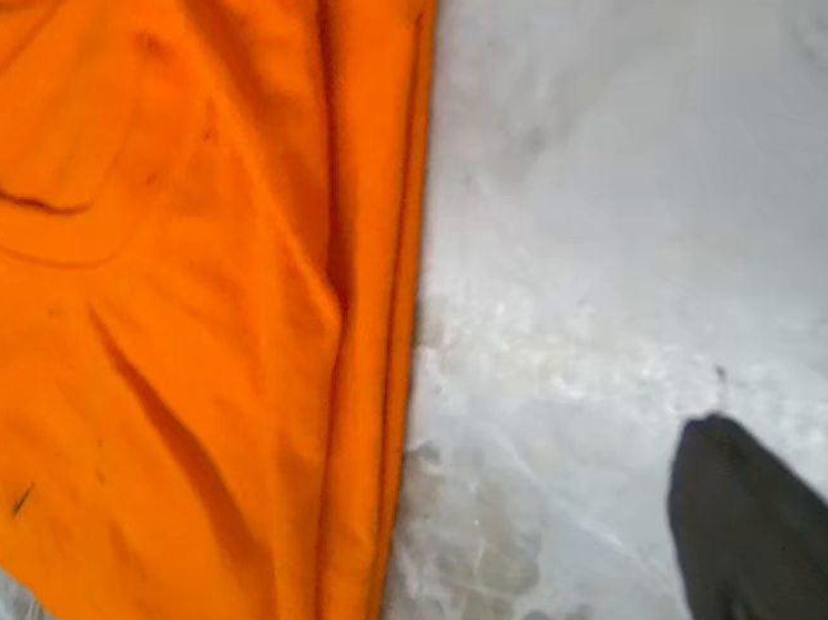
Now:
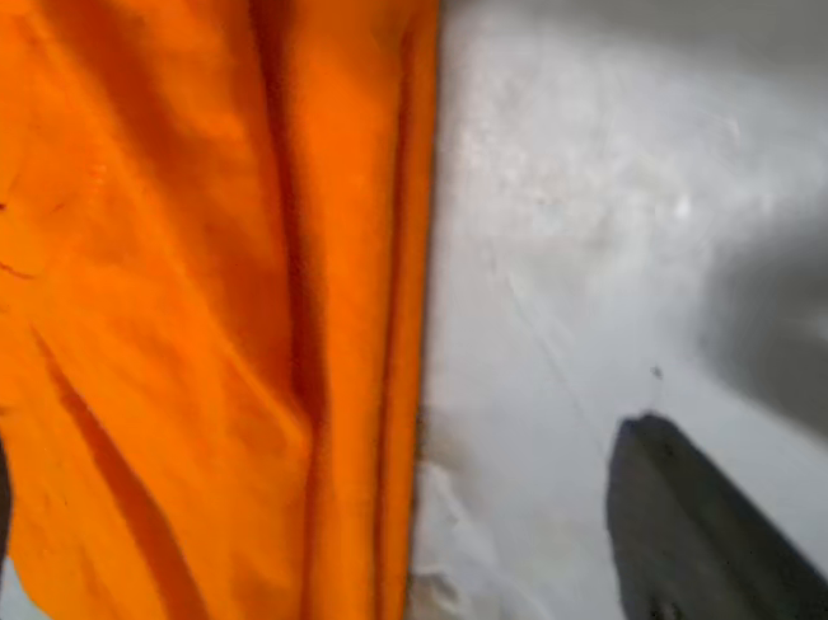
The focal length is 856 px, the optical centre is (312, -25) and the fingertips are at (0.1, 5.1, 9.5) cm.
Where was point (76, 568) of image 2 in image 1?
[107, 545]
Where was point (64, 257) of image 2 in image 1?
[147, 221]
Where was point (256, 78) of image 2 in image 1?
[318, 56]
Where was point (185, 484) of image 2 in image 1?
[231, 406]
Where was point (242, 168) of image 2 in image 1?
[309, 114]
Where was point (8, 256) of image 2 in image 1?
[74, 252]
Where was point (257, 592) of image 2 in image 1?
[295, 469]
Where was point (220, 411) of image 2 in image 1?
[275, 312]
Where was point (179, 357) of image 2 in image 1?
[239, 288]
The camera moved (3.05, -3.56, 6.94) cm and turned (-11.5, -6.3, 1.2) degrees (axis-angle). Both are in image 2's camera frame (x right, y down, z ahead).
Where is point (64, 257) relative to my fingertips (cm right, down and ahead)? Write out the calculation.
Match in image 1: (147, 221)
Lens distortion: small
Corrected for the turn = (147, 221) rotated by (11.5, 6.3, -1.2) degrees = (251, 43)
Disparity in y = 43 − 257 = -214 px
Pixels from centre = 43 − (-25) = 68 px
Depth = (focal length × move down − pixels from centre × move ahead) / disparity = (856 × (-3.56) − 68 × 6.94) / (-214) = (-3047.36 − 471.92) / (-214) = -3519.28 / (-214) = 16.4 cm
Right of the camera ≈ -4.8 cm
Down from the camera ≈ 5.0 cm
Offset = (right, down, depth) − fingertips = (-4.8, 5.0, 16.4) − (0.1, 5.1, 9.5) = (-4.9, -0.1, 6.9) cm
Between the fingers? no
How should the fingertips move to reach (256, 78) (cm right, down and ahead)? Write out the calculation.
Match in image 1: (318, 56)
Lens distortion: small
Corrected for the turn = (318, 56) rotated by (11.5, 6.3, -1.2) degrees = (413, -118)
Disparity in y = -118 − 78 = -196 px
Pixels from centre = -118 − (-25) = -93 px
Depth = (focal length × move down − pixels from centre × move ahead) / disparity = (856 × (-3.56) − (-93) × 6.94) / (-196) = (-3047.36 − (-645.42)) / (-196) = -2401.94 / (-196) = 12.3 cm
Right of the camera = (x − centre x) × depth / focal length = (256 − 312) × 12.3 / 856 = -0.8 cm
Down from the camera = (y − centre y) × depth / focal length = (78 − (-25)) × 12.3 / 856 = 1.5 cm
Offset = (right, down, depth) − fingertips = (-0.8, 1.5, 12.3) − (0.1, 5.1, 9.5) = (-0.9, -3.6, 2.8) cm
Between the fingers? no
